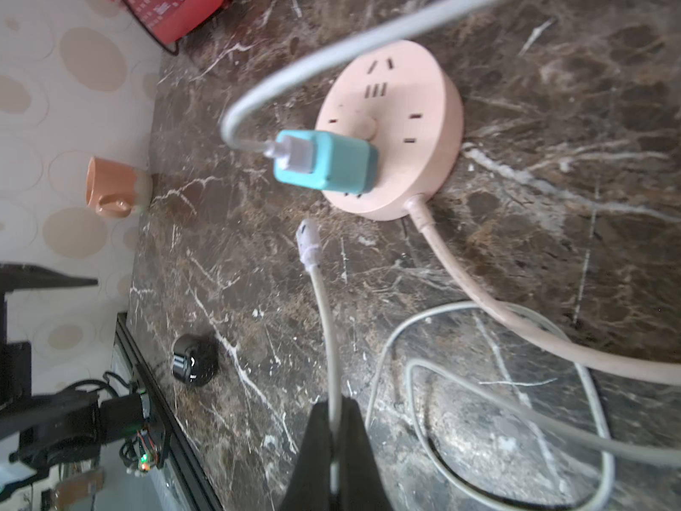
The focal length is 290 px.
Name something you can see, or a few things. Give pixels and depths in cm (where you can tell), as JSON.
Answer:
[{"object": "teal adapter", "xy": [326, 163], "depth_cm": 13.4}, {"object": "pink cord", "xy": [502, 318]}, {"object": "round pink socket disc", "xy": [413, 88], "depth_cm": 16.2}, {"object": "white charging cable", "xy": [326, 318]}]

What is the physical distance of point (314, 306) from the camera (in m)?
0.246

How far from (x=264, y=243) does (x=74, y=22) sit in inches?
25.30

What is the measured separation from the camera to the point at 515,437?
0.480ft

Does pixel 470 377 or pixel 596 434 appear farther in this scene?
pixel 470 377

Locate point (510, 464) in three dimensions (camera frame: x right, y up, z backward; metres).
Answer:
(0.086, -0.099, -0.147)

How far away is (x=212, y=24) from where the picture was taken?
42.5cm

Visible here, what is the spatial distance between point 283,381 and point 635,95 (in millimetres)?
289

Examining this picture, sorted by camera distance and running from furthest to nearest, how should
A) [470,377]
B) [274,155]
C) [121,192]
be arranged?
[121,192] > [470,377] > [274,155]

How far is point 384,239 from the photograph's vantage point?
0.204 metres

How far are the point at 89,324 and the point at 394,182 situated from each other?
820mm

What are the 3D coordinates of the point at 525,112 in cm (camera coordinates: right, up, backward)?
(9.7, 7.0, -15.2)

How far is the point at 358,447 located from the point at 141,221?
0.705 m

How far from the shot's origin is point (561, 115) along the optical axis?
142 millimetres

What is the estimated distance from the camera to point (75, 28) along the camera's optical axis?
1.783 ft

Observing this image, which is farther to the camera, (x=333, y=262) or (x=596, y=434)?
(x=333, y=262)

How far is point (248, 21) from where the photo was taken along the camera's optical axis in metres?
0.352

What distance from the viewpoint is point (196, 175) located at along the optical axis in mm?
431
